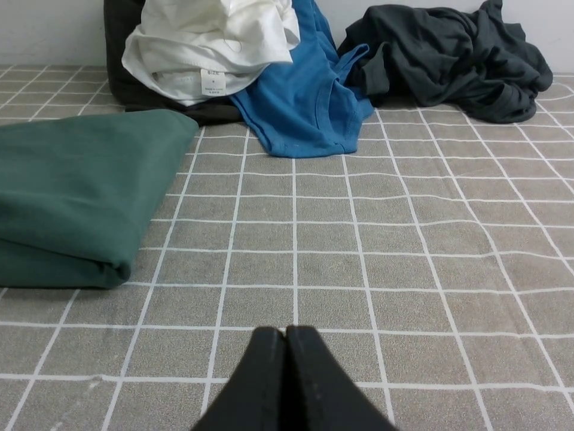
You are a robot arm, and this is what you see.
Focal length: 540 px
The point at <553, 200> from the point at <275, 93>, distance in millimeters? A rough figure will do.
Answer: 291 mm
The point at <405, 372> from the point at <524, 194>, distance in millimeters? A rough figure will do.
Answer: 242 mm
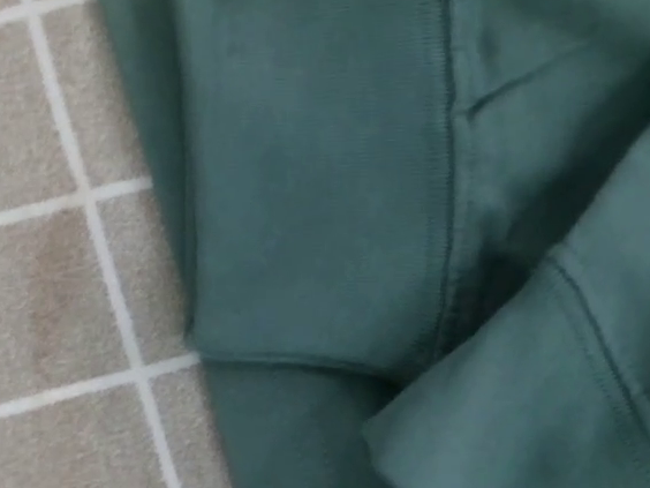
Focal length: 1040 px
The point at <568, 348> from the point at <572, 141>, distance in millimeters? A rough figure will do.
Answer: 48 mm
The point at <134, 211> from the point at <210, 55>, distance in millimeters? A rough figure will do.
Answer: 38 mm
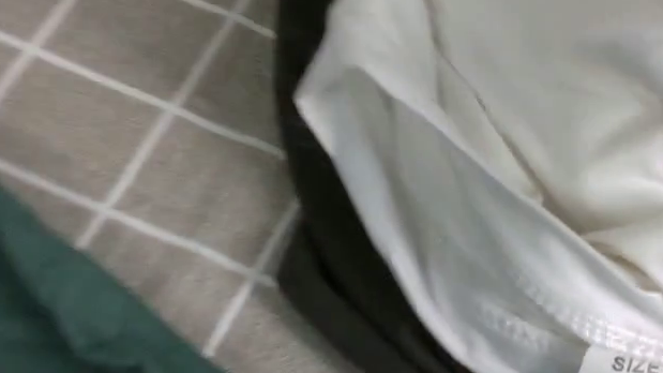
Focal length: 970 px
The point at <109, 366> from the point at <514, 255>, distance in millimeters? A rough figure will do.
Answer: 112 mm
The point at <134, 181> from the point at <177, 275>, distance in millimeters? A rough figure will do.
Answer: 33 mm
